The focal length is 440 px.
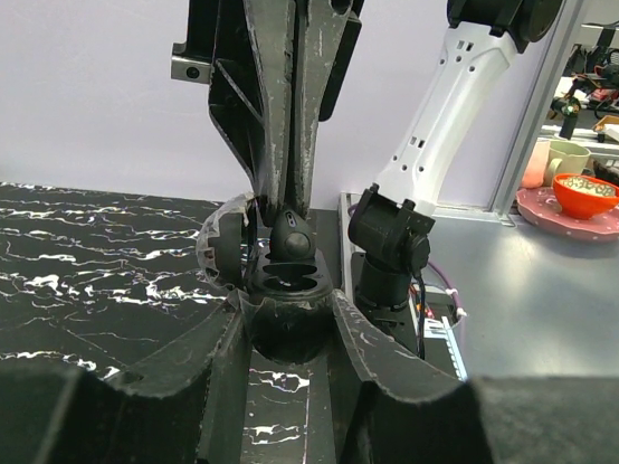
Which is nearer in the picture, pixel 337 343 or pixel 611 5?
pixel 337 343

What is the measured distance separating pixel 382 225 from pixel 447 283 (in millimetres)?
188

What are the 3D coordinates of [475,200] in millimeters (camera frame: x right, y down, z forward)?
(316, -59, 843)

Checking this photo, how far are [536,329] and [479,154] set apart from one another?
1.170 feet

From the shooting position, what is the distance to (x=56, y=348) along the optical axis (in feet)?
1.489

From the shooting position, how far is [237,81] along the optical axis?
0.172 meters

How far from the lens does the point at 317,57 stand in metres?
0.154

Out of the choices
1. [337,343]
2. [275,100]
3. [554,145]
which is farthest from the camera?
[554,145]

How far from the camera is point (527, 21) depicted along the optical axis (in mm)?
422

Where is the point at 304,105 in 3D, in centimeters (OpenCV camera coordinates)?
(-0.2, -4.3, 15.1)

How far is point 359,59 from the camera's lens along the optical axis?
0.724m

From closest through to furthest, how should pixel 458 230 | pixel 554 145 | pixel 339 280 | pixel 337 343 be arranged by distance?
pixel 337 343 < pixel 339 280 < pixel 458 230 < pixel 554 145

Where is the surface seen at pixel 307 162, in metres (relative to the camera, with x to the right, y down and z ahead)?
(-0.001, -0.024, 0.153)

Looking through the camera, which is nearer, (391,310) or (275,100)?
(275,100)

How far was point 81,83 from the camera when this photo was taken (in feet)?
2.423

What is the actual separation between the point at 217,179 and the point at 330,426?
0.767 metres

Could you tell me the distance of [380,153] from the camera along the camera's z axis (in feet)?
2.632

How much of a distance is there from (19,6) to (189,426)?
86.5 cm

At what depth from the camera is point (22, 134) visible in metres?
0.791

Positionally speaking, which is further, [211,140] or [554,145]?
[554,145]

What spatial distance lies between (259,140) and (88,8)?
69.2 centimetres

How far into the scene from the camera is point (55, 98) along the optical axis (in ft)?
2.474

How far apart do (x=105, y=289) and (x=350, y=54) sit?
48.9 cm
